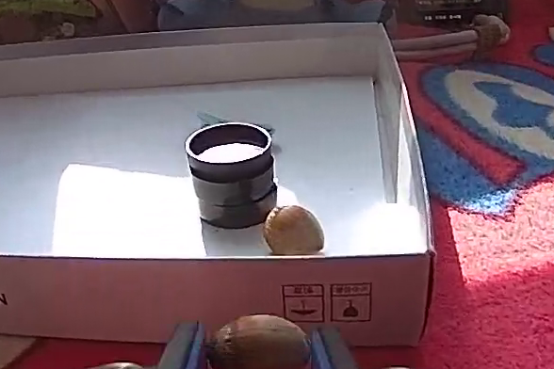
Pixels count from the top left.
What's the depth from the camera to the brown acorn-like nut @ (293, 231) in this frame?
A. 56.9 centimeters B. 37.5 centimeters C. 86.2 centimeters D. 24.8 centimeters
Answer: D
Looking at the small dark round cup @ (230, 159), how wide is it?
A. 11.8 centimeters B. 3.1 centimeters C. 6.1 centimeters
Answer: B
